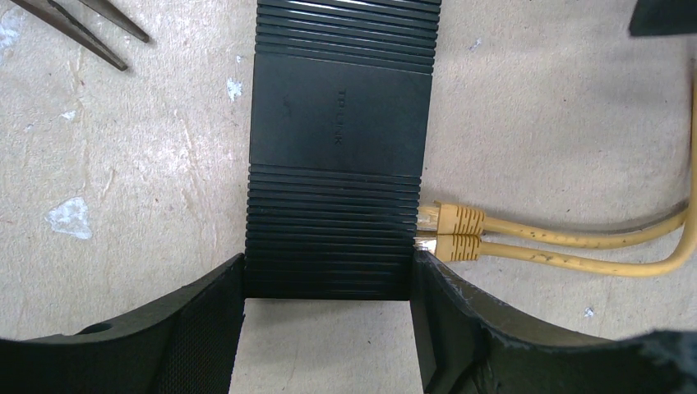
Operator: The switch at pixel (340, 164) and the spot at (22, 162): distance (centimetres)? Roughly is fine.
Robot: My estimate is 12 centimetres.
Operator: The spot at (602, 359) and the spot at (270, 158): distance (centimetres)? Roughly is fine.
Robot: My estimate is 11 centimetres.
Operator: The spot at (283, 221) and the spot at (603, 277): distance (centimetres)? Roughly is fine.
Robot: My estimate is 17 centimetres.
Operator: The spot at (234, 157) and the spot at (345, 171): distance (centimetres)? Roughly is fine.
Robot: My estimate is 5 centimetres.
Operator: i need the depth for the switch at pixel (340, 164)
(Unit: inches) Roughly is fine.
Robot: About 5 inches from the camera.
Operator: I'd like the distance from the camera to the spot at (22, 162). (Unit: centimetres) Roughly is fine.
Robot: About 14 centimetres.
